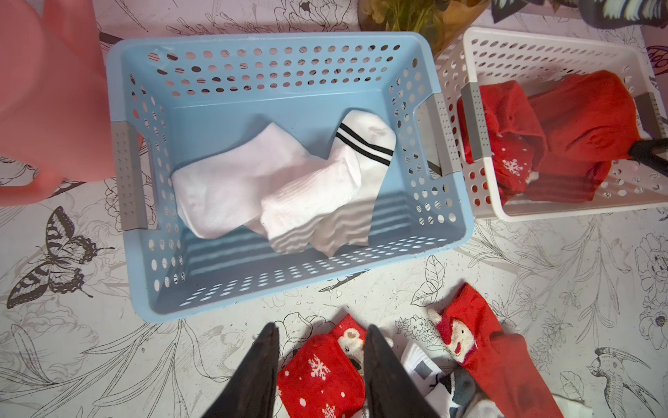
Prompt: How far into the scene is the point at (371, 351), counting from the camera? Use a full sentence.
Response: The distance between the lens and the point at (371, 351) is 7.9 centimeters.

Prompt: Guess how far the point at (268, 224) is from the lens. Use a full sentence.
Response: From where the picture was taken, the point at (268, 224) is about 22.5 centimeters away.

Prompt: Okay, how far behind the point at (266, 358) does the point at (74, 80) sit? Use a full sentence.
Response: Compared with the point at (266, 358), the point at (74, 80) is farther from the lens by 9.2 centimeters.

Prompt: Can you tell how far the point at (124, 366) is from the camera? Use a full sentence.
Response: Looking through the camera, the point at (124, 366) is about 22.5 centimeters away.

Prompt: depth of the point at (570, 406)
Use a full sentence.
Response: In this image, the depth of the point at (570, 406) is roughly 31.8 centimeters.

